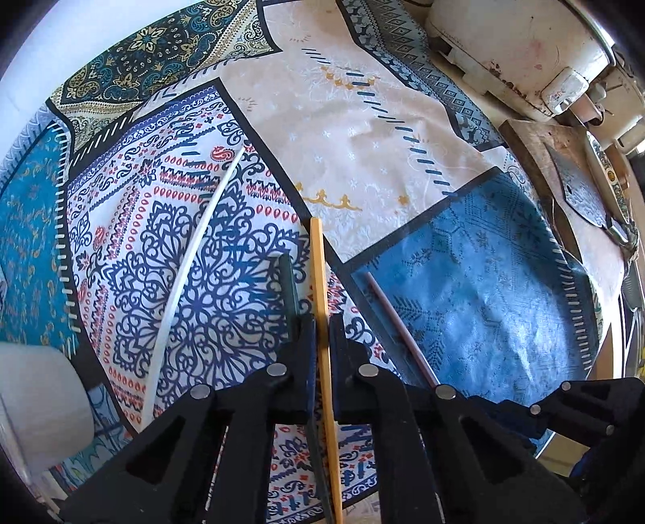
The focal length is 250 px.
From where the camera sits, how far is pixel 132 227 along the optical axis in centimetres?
12.4

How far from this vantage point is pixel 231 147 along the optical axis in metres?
0.15

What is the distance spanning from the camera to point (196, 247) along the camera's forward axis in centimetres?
12.7

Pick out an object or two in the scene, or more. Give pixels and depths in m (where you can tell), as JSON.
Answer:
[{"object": "yellow chopstick", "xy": [321, 282], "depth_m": 0.128}, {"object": "white chopstick", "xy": [189, 258], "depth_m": 0.124}, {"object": "patterned tablecloth", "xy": [363, 121], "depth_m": 0.164}, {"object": "cutting board", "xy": [536, 149]}]

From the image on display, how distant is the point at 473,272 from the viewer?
148mm

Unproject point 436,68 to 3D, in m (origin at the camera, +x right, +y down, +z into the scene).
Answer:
(0.140, -0.236, 0.213)

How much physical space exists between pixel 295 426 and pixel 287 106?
8.32 inches

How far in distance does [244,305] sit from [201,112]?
0.15m

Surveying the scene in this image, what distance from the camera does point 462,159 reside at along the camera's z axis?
0.542 ft

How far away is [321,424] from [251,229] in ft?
0.38

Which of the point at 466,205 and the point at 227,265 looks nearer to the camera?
the point at 227,265

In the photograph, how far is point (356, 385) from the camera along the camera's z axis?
0.07 meters

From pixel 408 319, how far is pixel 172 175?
17.5 centimetres

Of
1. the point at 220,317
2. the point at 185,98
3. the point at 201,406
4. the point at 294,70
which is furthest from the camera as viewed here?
the point at 294,70

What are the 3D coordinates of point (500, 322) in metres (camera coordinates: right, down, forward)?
(0.129, 0.046, 0.142)

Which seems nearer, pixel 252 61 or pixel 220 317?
pixel 220 317

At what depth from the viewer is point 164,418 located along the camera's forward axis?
0.05 meters

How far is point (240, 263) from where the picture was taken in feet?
0.42
